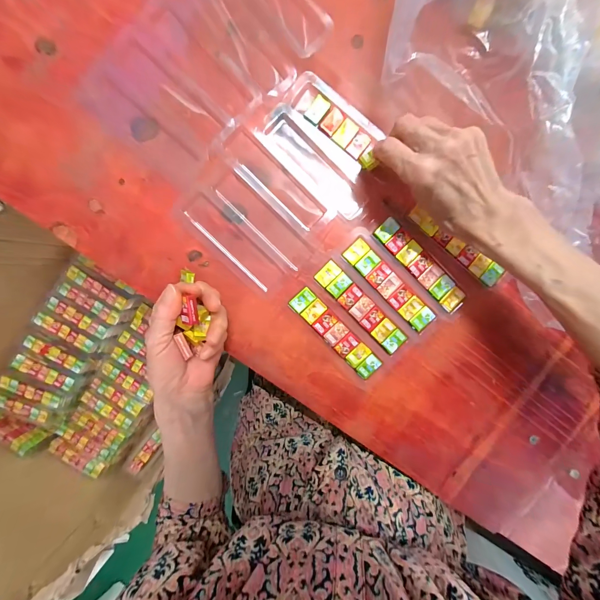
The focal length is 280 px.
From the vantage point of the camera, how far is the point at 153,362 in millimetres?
242

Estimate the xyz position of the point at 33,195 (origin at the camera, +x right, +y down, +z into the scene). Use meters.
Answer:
(-0.279, -0.109, 0.293)

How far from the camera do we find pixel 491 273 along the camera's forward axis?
11.82 inches

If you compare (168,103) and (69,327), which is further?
(69,327)

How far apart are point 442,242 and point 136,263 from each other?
0.324m

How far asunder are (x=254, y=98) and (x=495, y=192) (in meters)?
0.240

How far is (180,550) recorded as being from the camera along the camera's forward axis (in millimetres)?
249

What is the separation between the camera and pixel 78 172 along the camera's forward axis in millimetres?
290

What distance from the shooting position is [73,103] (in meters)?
0.285

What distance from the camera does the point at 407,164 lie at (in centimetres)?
22.1

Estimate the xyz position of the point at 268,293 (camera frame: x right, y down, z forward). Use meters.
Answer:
(-0.034, -0.007, 0.302)

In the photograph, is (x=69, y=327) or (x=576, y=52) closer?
(x=576, y=52)

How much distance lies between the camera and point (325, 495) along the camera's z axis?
0.329 metres

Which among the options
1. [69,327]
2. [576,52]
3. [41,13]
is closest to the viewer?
[576,52]

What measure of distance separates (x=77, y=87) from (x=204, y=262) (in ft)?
0.706

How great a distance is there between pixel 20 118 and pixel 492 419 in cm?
59.9

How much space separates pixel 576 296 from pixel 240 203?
300 mm

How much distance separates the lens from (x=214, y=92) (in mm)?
281

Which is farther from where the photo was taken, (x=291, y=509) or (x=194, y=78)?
(x=291, y=509)

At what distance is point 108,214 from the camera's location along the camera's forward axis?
0.295 metres

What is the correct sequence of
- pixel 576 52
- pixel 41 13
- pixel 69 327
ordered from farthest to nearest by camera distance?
pixel 69 327
pixel 41 13
pixel 576 52

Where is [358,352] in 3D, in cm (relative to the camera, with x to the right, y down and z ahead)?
(6.3, 5.6, 30.4)

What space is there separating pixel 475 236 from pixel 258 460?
0.387 m
